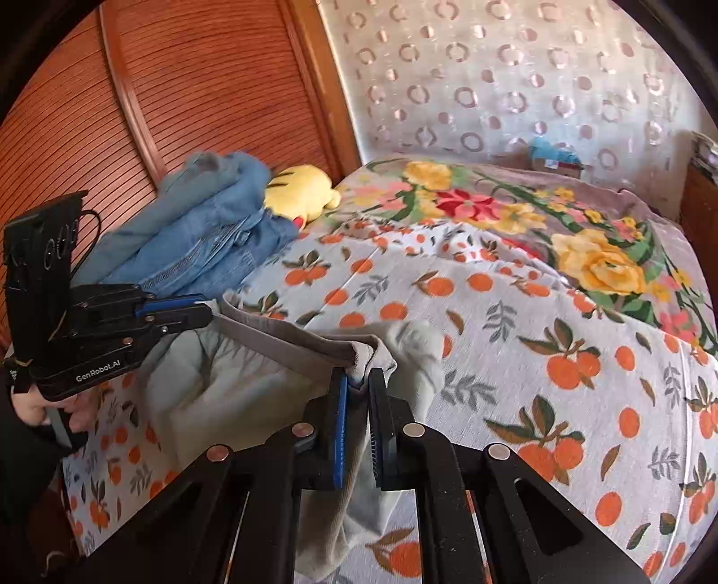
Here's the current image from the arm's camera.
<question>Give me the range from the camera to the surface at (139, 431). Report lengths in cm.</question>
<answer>17.2 cm</answer>
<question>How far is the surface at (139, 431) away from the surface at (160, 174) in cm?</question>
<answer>71.8 cm</answer>
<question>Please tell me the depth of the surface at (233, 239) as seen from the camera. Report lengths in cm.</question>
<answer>26.5 cm</answer>
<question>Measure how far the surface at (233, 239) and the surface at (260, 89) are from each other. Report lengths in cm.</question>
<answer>85.4 cm</answer>
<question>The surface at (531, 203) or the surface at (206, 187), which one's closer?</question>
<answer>the surface at (206, 187)</answer>
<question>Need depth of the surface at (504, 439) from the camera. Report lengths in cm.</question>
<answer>12.3 cm</answer>
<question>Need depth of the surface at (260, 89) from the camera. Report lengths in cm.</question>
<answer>71.5 cm</answer>
